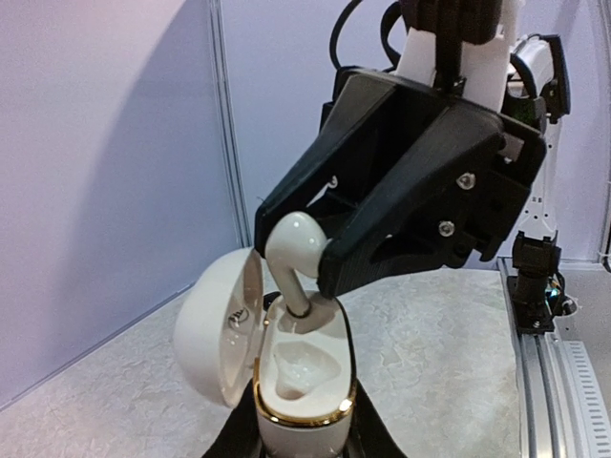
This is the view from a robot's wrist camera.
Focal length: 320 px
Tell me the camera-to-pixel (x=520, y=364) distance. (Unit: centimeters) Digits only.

36.8

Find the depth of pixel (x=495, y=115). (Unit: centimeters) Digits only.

10.2

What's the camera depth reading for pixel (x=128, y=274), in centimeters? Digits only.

64.5

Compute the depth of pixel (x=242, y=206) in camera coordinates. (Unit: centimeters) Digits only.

99.4

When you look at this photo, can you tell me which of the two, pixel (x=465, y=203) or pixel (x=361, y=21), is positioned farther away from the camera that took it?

pixel (x=361, y=21)

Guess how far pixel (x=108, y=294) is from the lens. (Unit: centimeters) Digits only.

59.5

